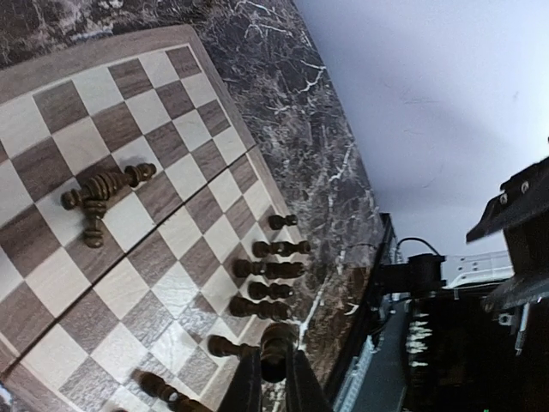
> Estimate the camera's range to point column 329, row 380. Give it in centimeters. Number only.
38.9
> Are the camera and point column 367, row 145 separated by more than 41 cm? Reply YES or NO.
YES.
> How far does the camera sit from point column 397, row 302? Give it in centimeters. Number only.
66.3
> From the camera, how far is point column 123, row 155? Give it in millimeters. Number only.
180
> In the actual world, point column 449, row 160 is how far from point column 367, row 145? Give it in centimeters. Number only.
21.0
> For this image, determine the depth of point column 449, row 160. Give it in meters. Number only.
0.606
